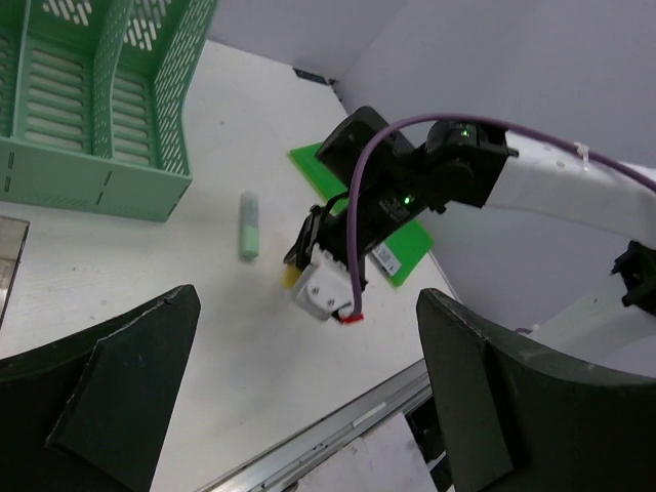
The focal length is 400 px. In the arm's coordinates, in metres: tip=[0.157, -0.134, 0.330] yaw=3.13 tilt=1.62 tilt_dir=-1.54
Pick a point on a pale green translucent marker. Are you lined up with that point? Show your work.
Pale green translucent marker: at (249, 230)
Where the gripper would land, going straight down: (90, 472)
Error right in the image ≈ 0.086 m
Error up in the image ≈ 0.313 m
Image right, in the arm's axes = (cos(yaw), sin(yaw)) = (cos(3.13), sin(3.13)) = (-1.000, 0.012)
Image up, in the arm's axes = (-sin(yaw), cos(yaw)) = (-0.012, -1.000)
Move = error right × image right + error up × image up = 0.086 × (-1.000, 0.012) + 0.313 × (-0.012, -1.000) = (-0.090, -0.312) m
Goal = tip + move = (0.157, -0.134) + (-0.090, -0.312) = (0.067, -0.446) m
Length of the move = √((-0.090)² + (-0.312)²) = 0.325 m
Lined up (within 0.02 m)? 0.325 ≥ 0.02, so no
